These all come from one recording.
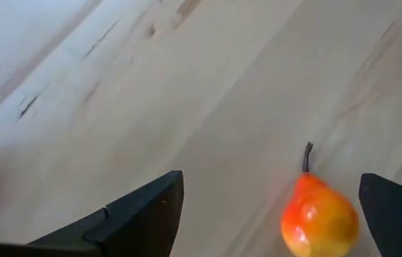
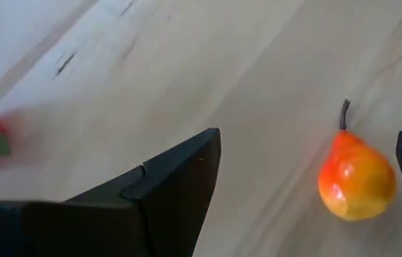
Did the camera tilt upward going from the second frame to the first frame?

Yes

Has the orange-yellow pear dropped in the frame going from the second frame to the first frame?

Yes

